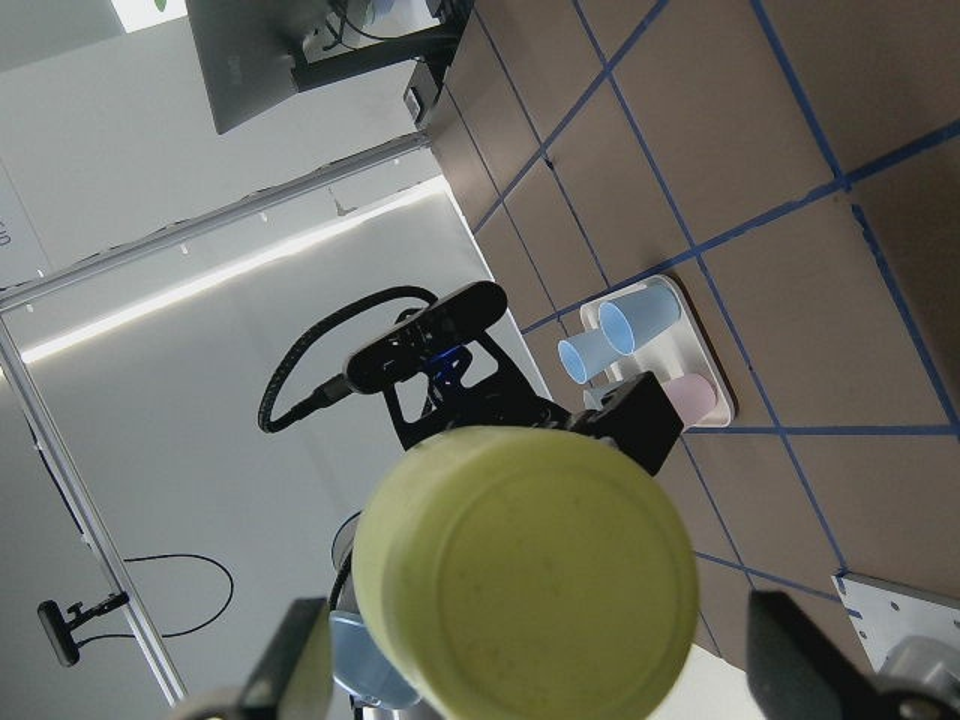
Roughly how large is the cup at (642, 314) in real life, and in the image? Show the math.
True size ≈ 10.5 cm
Edge pixels: (604, 334), (676, 298)
Size in pixels = √((676 - 604)² + (334 - 298)²) = 80 px
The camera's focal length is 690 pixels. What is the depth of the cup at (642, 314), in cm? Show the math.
Distance = focal length × true size / size in pixels = 690 × 10.5 / 80 = 90.6 cm
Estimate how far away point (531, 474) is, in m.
0.136
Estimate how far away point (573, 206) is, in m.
1.050
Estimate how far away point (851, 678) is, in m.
0.111
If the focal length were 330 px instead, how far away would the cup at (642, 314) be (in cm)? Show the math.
Distance = focal length × true size / size in pixels = 330 × 10.5 / 80 = 43.3 cm
